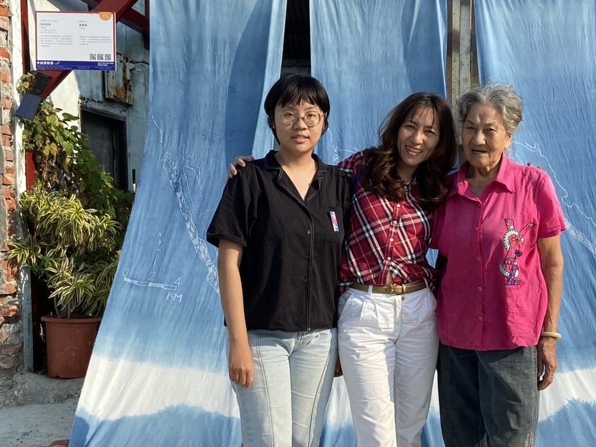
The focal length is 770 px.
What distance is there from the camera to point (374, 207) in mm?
2759

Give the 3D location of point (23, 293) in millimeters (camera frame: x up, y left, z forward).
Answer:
(-446, 1713, 4986)

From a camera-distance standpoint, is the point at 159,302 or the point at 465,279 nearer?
the point at 465,279

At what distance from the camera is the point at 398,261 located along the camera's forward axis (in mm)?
2694

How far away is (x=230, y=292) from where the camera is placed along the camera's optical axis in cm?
266

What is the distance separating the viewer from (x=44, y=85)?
5.06 meters

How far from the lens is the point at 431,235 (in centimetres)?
280

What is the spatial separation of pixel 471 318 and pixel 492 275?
0.17 m

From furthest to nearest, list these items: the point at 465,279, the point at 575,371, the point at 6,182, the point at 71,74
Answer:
1. the point at 71,74
2. the point at 6,182
3. the point at 575,371
4. the point at 465,279

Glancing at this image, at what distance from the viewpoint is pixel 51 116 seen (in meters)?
5.21

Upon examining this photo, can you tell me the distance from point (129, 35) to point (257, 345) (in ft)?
18.7

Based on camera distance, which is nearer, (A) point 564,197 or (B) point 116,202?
(A) point 564,197

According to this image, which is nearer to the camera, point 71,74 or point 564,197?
point 564,197

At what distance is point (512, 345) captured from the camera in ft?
8.36

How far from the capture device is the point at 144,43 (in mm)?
7837

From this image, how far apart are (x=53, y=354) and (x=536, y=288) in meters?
3.34

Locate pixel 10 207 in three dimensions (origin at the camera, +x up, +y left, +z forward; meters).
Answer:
(0.10, 1.77, 4.93)

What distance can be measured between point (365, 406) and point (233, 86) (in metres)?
2.34

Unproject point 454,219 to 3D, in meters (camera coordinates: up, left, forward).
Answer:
(0.02, -0.57, 2.75)

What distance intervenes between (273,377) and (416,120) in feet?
3.41

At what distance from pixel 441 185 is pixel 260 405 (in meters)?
1.03

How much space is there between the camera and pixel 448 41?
5.11m

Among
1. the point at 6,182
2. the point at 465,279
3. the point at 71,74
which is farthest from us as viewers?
the point at 71,74
